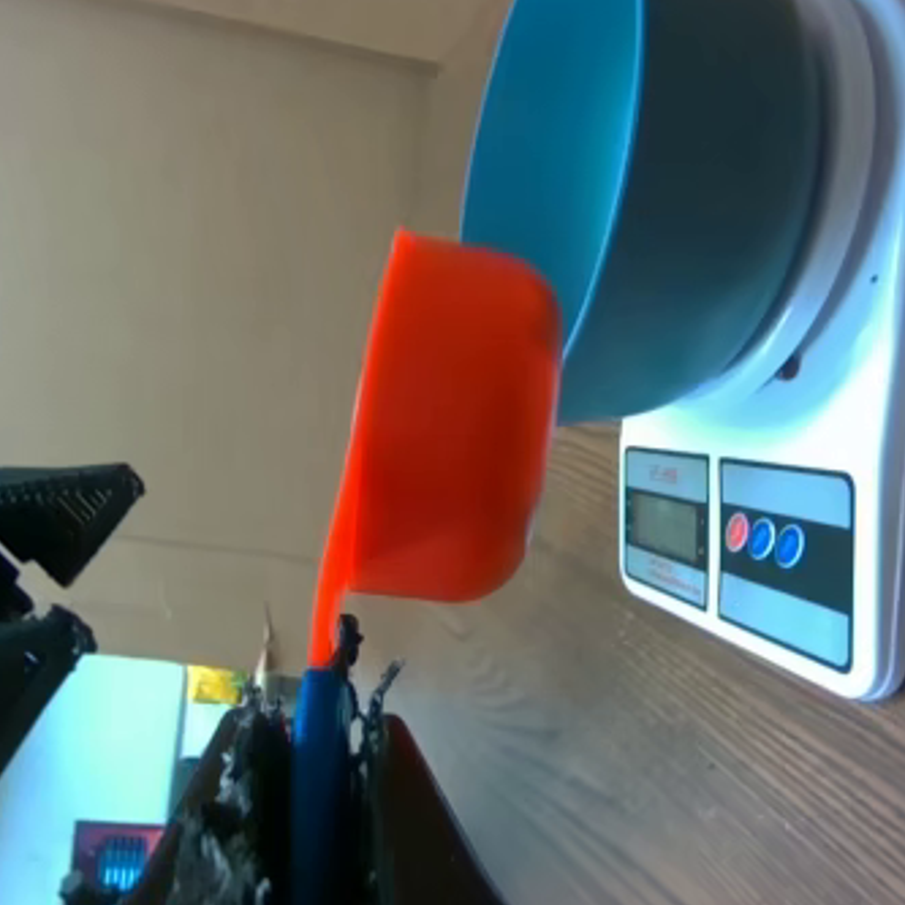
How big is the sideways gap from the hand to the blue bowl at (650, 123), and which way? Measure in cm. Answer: 7.1 cm right
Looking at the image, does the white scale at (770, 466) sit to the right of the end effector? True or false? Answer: true
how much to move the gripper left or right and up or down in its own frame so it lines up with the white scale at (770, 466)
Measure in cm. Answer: 13.3 cm right, 5.3 cm down
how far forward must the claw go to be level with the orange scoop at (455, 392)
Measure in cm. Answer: approx. 4.7 cm
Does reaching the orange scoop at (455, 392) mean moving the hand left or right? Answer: right
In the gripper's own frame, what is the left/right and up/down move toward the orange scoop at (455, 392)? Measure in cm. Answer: 1.6 cm right, 2.3 cm up
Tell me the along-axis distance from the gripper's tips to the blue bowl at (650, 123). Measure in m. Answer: approx. 0.146 m
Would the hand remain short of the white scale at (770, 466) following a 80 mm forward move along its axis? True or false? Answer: true
